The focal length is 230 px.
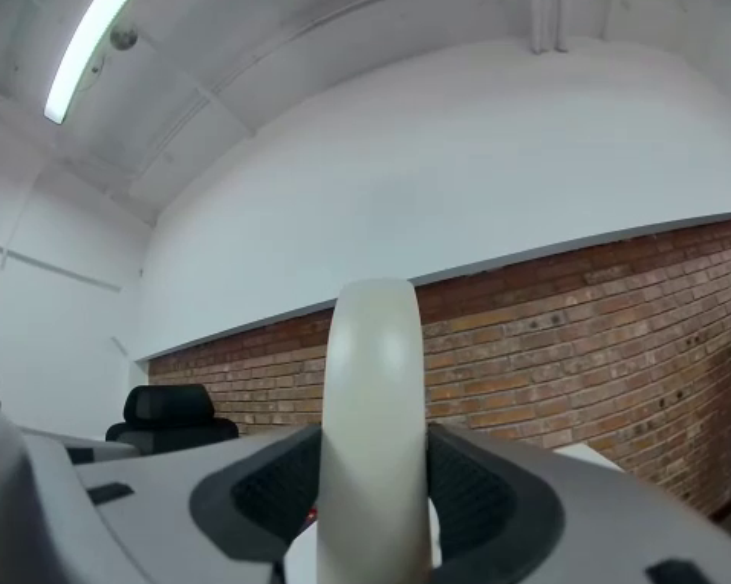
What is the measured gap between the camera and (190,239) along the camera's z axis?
1608mm

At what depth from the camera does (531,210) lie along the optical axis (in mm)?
683

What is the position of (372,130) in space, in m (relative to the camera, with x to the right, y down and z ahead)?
(0.030, -0.857, 1.110)

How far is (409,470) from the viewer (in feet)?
0.255

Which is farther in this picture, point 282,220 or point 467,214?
point 282,220

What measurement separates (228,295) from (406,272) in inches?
38.06

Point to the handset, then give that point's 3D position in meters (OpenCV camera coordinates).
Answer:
(375, 425), at (0.004, 0.055, 0.087)

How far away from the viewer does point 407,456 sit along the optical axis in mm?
81

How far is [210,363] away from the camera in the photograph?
4.384ft

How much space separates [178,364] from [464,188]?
222.2cm

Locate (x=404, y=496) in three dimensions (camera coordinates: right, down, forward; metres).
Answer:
(0.015, 0.081, 0.072)

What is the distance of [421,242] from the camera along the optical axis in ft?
2.661

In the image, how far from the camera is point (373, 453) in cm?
8.0

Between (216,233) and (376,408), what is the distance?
5.711ft

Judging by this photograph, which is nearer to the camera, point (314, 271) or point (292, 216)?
point (314, 271)

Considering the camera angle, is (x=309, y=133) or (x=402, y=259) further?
(x=309, y=133)

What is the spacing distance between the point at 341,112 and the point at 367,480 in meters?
1.725

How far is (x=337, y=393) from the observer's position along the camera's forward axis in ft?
0.311
